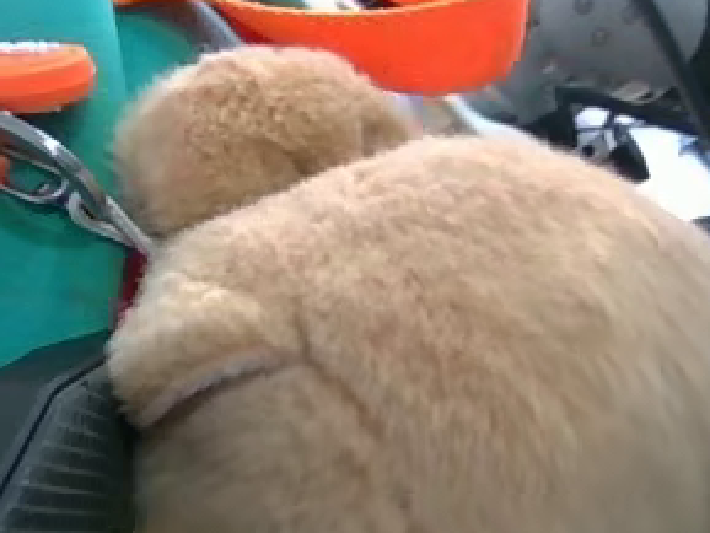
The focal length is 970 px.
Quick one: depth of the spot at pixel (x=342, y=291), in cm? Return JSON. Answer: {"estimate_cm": 8.6}
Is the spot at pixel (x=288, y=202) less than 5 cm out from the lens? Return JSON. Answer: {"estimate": false}
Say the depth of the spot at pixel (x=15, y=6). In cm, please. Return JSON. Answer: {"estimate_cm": 12.0}
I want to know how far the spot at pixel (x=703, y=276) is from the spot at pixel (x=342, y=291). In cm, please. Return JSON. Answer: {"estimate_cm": 3.7}
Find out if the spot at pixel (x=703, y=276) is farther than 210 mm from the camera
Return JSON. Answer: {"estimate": false}
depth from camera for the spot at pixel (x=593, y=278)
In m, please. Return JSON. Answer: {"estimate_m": 0.088}
